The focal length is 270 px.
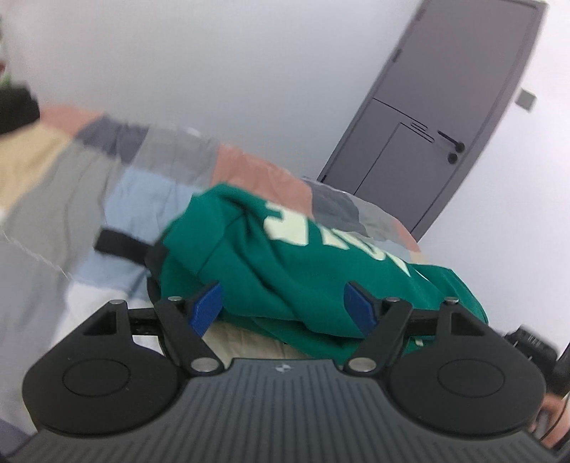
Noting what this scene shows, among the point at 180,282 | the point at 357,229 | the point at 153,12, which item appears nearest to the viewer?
the point at 180,282

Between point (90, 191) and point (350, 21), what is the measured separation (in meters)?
1.645

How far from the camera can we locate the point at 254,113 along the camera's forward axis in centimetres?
151.9

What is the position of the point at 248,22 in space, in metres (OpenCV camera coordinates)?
(-0.185, -1.112, 1.144)

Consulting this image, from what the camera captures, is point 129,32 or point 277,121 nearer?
point 129,32

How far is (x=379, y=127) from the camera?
1483 mm

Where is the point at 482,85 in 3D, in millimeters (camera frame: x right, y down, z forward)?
(958, -668, 869)

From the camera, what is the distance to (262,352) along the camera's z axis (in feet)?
0.927

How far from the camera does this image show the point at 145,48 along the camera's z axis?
1074 mm

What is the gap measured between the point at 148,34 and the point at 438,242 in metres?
1.797

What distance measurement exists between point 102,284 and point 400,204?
4.439 ft

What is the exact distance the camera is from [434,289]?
38.1 centimetres

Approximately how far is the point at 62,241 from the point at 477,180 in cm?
131.3

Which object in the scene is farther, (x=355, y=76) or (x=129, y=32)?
(x=355, y=76)

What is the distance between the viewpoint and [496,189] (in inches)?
31.77

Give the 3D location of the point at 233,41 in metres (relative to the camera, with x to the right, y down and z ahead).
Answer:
(-0.265, -1.015, 1.201)

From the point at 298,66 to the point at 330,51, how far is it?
0.228 meters

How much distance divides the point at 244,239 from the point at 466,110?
1.297 metres

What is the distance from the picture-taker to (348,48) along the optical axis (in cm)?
136.0

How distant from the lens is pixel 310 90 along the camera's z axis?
4.939ft

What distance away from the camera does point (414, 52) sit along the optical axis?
1241 millimetres

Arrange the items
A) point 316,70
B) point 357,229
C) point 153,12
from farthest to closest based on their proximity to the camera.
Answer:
1. point 316,70
2. point 153,12
3. point 357,229

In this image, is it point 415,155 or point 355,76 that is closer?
point 415,155
